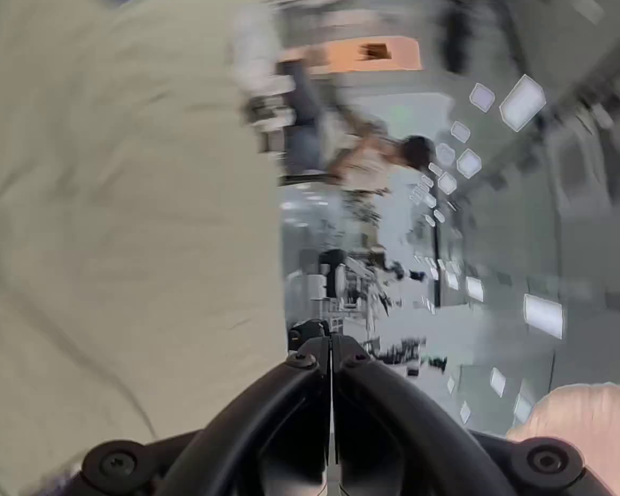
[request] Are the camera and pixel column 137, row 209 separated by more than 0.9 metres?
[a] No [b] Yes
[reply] [a]
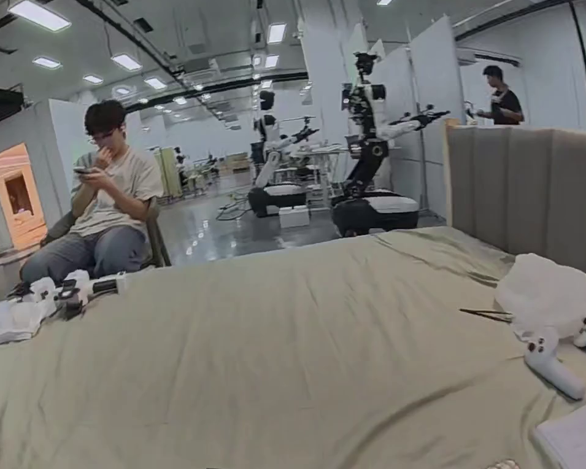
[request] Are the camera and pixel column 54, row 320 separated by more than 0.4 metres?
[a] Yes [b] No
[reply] [a]
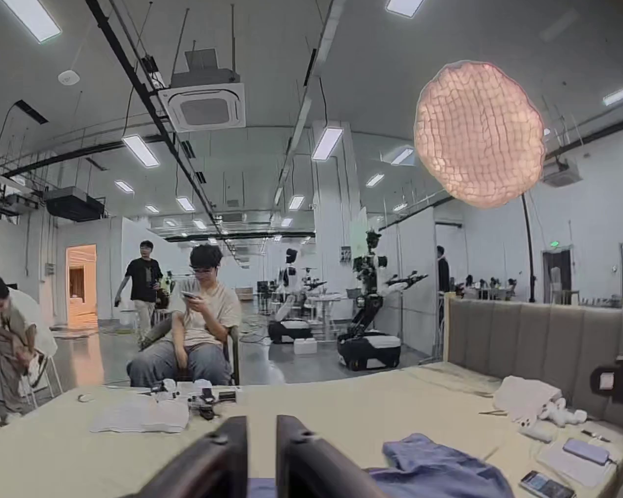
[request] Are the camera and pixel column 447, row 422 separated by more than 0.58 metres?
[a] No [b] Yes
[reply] [b]
